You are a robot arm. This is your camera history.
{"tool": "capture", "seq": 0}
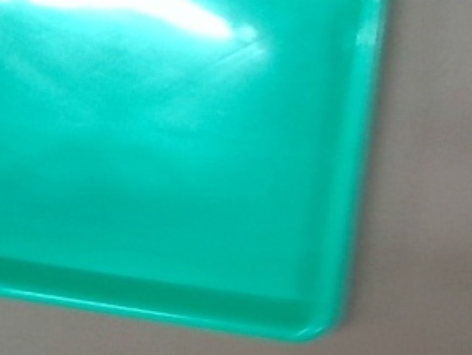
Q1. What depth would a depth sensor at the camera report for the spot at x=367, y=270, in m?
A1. 0.422

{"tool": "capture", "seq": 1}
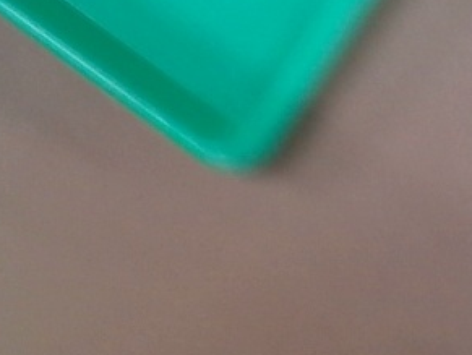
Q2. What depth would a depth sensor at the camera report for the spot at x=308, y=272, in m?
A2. 0.351

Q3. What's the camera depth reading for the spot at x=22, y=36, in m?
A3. 0.374

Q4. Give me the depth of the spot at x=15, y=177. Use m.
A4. 0.398

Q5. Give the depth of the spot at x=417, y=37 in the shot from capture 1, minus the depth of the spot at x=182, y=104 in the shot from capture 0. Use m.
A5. -0.121

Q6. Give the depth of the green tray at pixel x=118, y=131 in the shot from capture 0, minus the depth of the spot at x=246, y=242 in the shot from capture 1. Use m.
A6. 0.079

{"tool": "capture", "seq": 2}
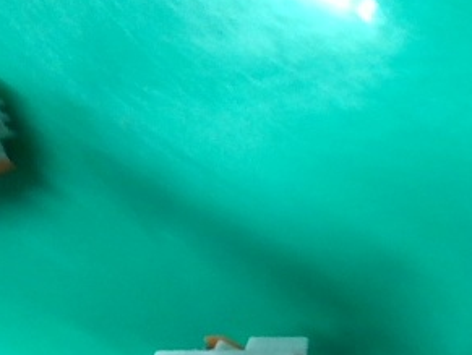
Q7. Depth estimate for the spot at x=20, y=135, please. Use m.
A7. 0.203

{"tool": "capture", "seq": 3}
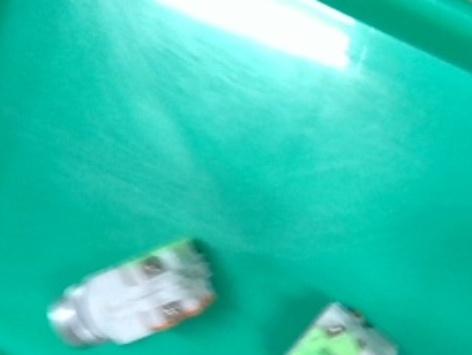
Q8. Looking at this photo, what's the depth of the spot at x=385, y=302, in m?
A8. 0.264

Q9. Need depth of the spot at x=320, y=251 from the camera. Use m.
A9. 0.270

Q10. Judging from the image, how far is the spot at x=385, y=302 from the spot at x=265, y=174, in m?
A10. 0.076

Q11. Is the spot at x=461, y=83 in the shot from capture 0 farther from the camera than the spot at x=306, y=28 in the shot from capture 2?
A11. yes

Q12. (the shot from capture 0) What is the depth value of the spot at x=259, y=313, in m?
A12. 0.429

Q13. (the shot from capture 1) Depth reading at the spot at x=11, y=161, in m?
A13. 0.395

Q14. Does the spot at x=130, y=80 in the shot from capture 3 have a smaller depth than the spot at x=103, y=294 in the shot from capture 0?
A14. yes

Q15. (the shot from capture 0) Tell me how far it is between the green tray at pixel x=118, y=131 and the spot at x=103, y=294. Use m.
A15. 0.111

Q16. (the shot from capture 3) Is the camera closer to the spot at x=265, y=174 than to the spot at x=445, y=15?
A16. no

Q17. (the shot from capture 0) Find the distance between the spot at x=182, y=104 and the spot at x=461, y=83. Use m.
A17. 0.181

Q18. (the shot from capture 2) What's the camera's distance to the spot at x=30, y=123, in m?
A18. 0.201

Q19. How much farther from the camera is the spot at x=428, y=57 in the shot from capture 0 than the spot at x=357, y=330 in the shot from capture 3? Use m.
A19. 0.141

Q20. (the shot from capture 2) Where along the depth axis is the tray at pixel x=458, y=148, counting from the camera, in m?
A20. 0.164

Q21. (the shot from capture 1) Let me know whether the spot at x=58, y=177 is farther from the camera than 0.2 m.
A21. yes

